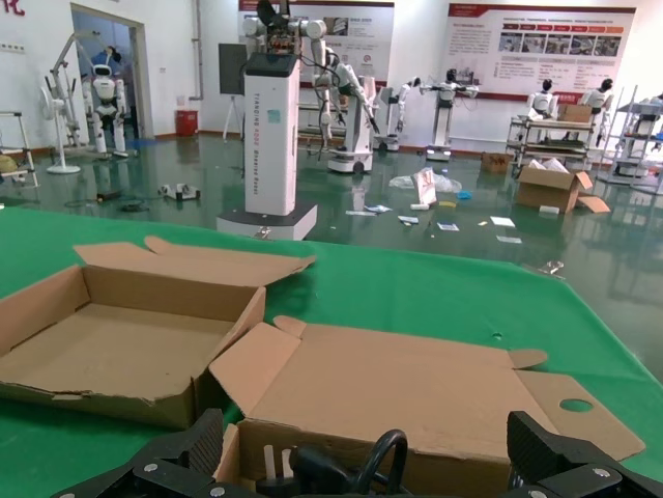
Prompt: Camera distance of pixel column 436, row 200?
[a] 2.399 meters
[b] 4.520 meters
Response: b

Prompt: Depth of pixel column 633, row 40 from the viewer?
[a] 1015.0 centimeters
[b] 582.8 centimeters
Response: b

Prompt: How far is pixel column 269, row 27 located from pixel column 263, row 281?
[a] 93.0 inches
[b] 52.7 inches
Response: a

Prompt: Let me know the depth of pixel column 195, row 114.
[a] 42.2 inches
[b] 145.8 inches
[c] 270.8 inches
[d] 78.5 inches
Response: c

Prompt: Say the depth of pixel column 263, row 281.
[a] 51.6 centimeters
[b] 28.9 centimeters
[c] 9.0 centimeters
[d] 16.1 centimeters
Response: a

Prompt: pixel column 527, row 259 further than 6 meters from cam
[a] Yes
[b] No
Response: b

